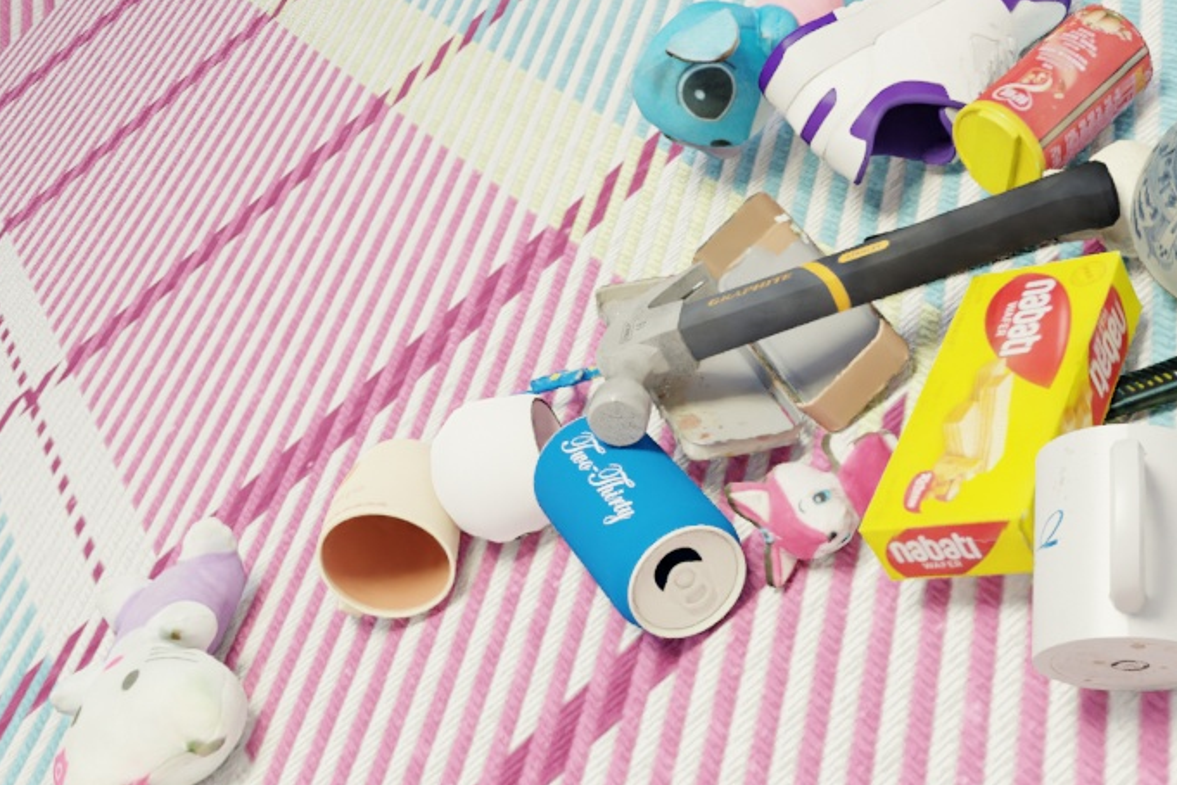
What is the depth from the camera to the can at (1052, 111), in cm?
97.7
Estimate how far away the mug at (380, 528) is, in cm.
102.7
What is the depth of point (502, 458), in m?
0.972
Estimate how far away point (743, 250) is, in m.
0.962
